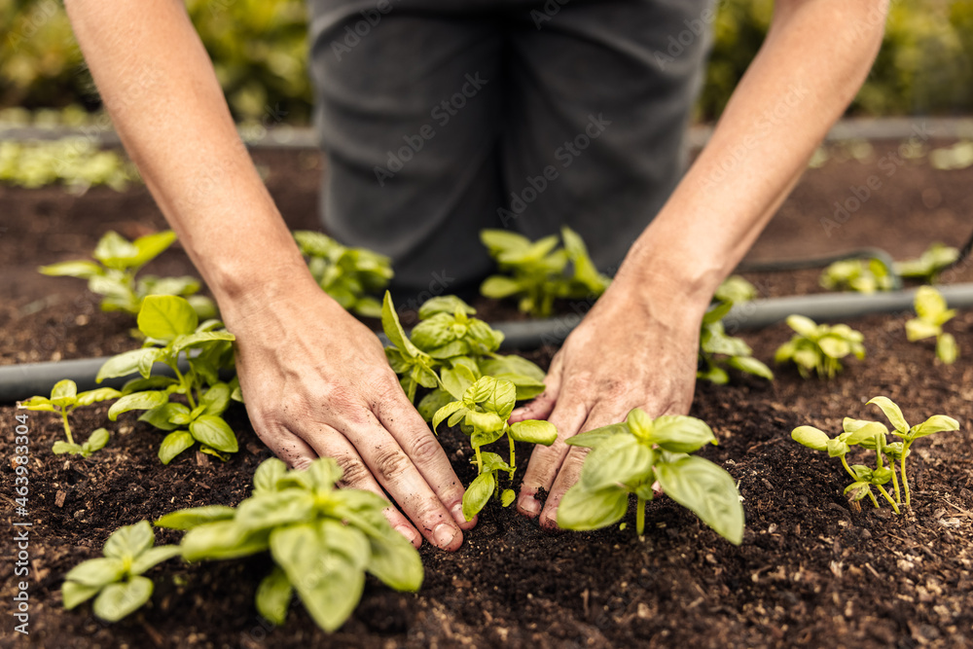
| the seedling cluster near x=645, y=468 est. width | 8.4 cm |
| the small sprout near x=304, y=541 longest visible dimension | 13.4 cm |
| the seedling cluster near x=645, y=468–the small sprout near x=304, y=541 distance | 18.1 cm |
